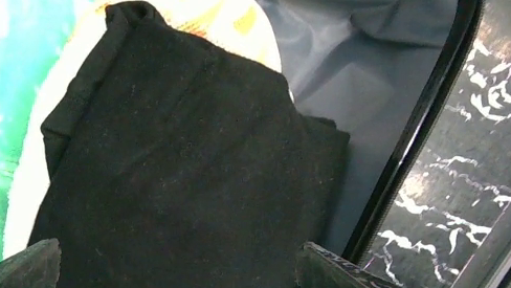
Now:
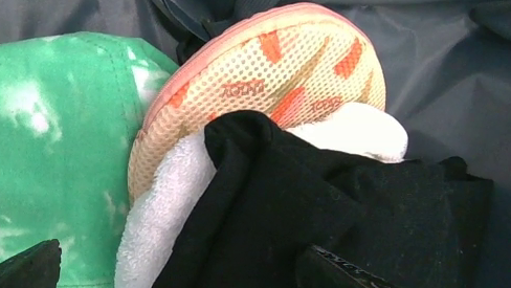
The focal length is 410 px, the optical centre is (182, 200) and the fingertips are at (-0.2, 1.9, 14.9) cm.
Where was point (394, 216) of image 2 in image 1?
[241, 92]
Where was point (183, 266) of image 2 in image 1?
[73, 102]
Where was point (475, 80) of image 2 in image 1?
[350, 67]
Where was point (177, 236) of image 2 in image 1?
[72, 79]
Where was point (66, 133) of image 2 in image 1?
[11, 32]
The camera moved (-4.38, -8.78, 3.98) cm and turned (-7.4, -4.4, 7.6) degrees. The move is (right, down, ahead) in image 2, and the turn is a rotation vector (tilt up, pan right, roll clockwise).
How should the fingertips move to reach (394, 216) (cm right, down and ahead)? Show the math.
Same point in image 1: (241, 92)
Lens distortion: small
With the camera's turn undone = (241, 92) rotated by (7.4, 4.4, -7.6) degrees = (258, 22)
Shift in y = 22 - 216 = -194 px
Pixels from centre = 22 - 200 = -178 px
Depth = (focal length × move down - pixels from centre × move ahead) / shift = (410 × (-8.78) - (-178) × 3.98) / (-194) = (-3599.8 - (-708.44)) / (-194) = -2891.36 / (-194) = 14.9 cm
Right of the camera = (x - centre x) × depth / focal length = (394 - 182) × 14.9 / 410 = 7.7 cm
Down from the camera = (y - centre y) × depth / focal length = (216 - 200) × 14.9 / 410 = 0.6 cm
From the fingertips = (right, down, depth) - fingertips = (7.7, 0.6, 14.9) - (-0.2, 1.9, 14.9) = (7.9, -1.3, 0.0) cm
Would the fingertips close on that exact spot? no
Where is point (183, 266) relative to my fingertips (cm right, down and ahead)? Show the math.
Same point in image 1: (73, 102)
Lens distortion: small
With the camera's turn undone = (73, 102) rotated by (7.4, 4.4, -7.6) degrees = (87, 60)
Shift in y = 60 - 266 = -206 px
Pixels from centre = 60 - 200 = -140 px
Depth = (focal length × move down - pixels from centre × move ahead) / shift = (410 × (-8.78) - (-140) × 3.98) / (-206) = (-3599.8 - (-557.2)) / (-206) = -3042.6 / (-206) = 14.8 cm
Right of the camera = (x - centre x) × depth / focal length = (183 - 182) × 14.8 / 410 = 0.0 cm
Down from the camera = (y - centre y) × depth / focal length = (266 - 200) × 14.8 / 410 = 2.4 cm
From the fingertips = (right, down, depth) - fingertips = (0.0, 2.4, 14.8) - (-0.2, 1.9, 14.9) = (0.2, 0.5, -0.1) cm
Would the fingertips close on that exact spot? yes
